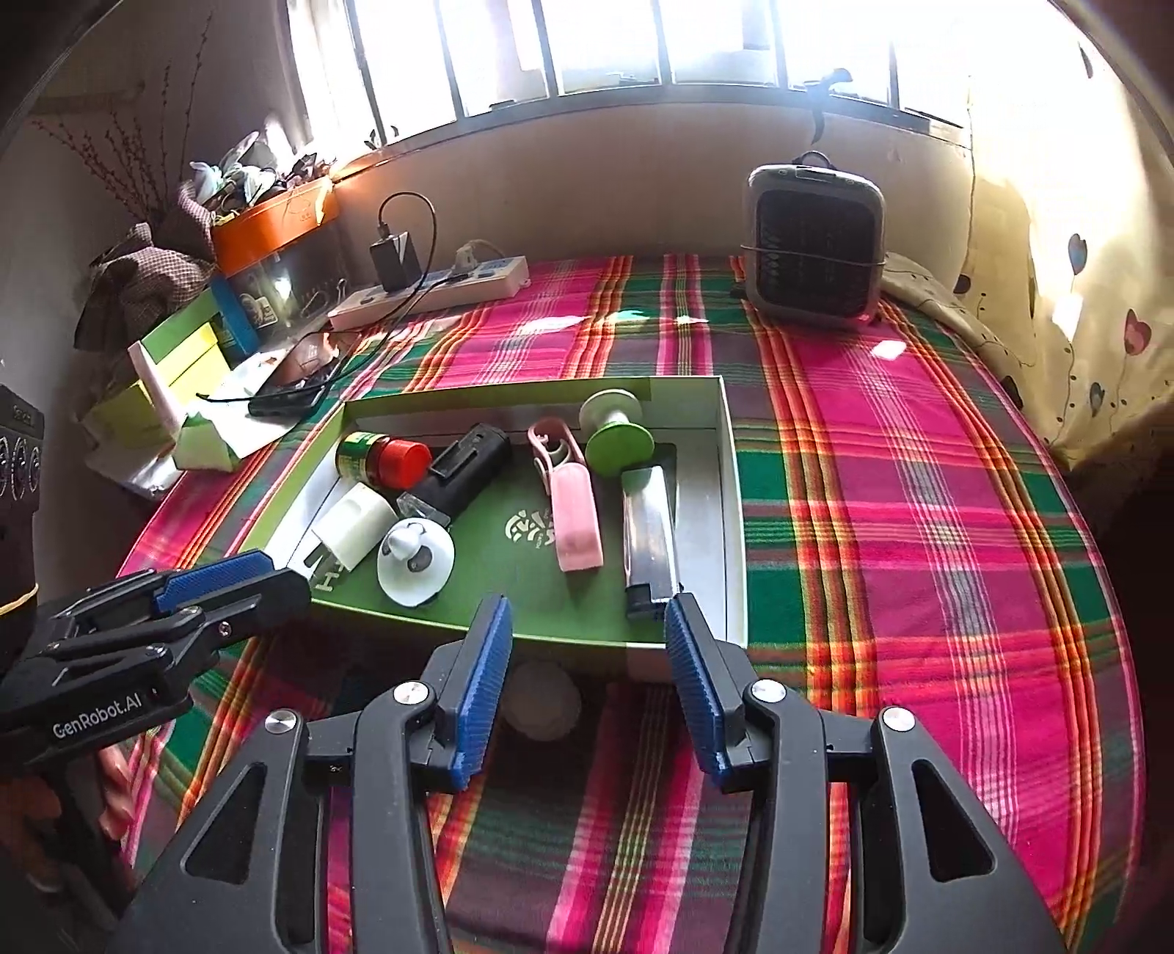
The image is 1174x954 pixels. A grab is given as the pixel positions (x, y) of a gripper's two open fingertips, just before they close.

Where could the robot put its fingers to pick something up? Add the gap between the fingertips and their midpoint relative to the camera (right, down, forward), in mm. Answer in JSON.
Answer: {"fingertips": [[536, 539], [623, 524]], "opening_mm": 40, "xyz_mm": [-2, 18, 203]}

